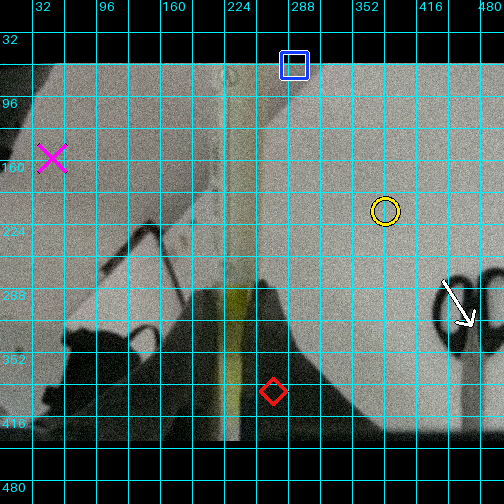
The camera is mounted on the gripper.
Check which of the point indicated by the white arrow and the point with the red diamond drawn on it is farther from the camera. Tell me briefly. The point indicated by the white arrow, by depth.
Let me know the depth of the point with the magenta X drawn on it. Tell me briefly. The camera is 79 centimeters from the point with the magenta X drawn on it.
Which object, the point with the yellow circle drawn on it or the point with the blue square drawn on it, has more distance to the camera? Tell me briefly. It would be the point with the blue square drawn on it.
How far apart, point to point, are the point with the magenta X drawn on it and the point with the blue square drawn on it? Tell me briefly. About 30 centimeters, straight-line.
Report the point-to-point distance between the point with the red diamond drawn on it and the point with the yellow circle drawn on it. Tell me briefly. About 52 centimeters apart.
